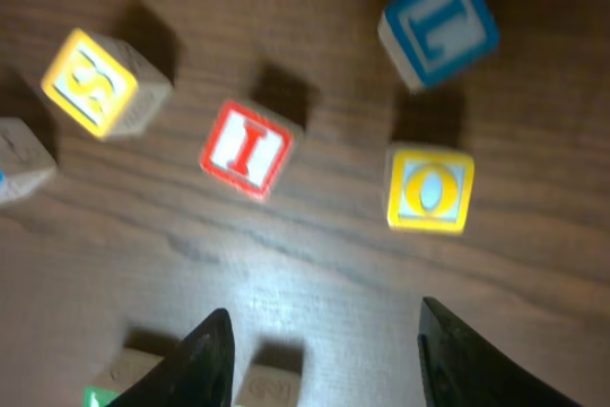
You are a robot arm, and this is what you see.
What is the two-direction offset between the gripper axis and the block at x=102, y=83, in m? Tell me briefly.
The gripper should go 0.083 m left and 0.054 m up.
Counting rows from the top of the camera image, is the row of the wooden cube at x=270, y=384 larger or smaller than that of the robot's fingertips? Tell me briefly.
The row number is larger for the wooden cube at x=270, y=384.
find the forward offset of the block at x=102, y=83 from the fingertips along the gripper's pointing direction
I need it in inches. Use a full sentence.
Along the tool axis, the block at x=102, y=83 sits beyond the tool tip by 2.9 in.
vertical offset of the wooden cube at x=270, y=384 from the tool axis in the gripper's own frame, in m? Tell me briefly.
You'd move 0.094 m down.
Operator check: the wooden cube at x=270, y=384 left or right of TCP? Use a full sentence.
Aligning the TCP with the wooden cube at x=270, y=384 requires a shift to the left.
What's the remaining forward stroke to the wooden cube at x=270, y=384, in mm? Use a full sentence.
In the pointing direction, the distance still to close between the jaws and the wooden cube at x=270, y=384 is 61 mm.
